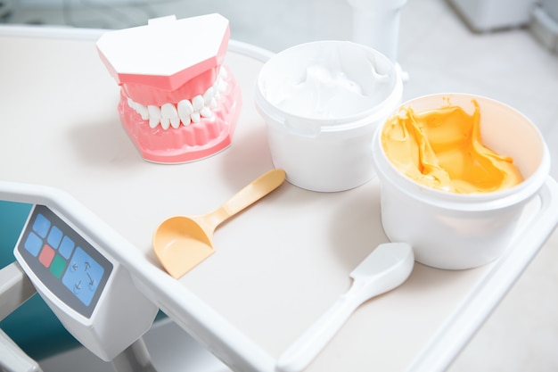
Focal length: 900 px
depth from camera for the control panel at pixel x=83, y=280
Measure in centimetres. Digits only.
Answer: 56.1
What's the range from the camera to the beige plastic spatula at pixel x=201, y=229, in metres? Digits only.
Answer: 0.531
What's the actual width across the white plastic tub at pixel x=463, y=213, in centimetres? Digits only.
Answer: 9.6
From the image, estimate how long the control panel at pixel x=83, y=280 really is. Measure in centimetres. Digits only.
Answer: 10.5
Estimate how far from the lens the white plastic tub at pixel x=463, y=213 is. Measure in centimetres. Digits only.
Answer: 47.5
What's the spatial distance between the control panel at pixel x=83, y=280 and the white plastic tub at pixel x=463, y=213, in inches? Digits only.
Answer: 9.5
